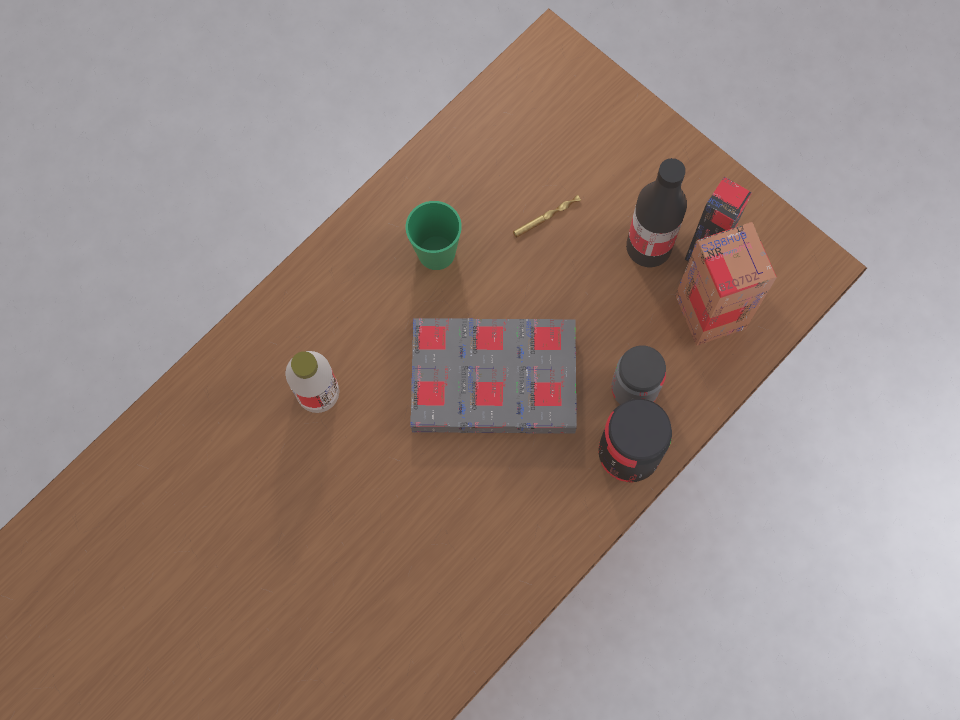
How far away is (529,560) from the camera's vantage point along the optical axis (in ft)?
5.168

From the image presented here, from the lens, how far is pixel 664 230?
1562 mm

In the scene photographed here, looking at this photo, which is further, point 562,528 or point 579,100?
point 579,100

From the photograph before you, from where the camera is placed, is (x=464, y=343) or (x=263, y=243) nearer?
(x=464, y=343)

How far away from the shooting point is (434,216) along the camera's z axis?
5.401 feet

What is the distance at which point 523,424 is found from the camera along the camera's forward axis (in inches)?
62.62

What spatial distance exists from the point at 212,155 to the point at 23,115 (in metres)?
0.372

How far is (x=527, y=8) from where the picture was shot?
249.7 centimetres

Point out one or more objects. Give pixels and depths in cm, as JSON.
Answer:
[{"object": "bottle", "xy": [658, 216], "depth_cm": 153.7}]

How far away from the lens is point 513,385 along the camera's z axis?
63.19 inches

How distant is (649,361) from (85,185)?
130.6 cm

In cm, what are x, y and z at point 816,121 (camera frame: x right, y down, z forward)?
(62.9, -44.6, 242.2)

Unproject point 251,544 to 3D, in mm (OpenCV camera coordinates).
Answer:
(-279, 226, 1585)

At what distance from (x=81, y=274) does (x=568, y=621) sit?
1069 mm

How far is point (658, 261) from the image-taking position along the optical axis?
166.5 cm

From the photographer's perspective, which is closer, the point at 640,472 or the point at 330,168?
the point at 640,472

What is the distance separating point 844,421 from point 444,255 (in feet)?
3.151

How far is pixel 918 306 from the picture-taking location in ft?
7.596
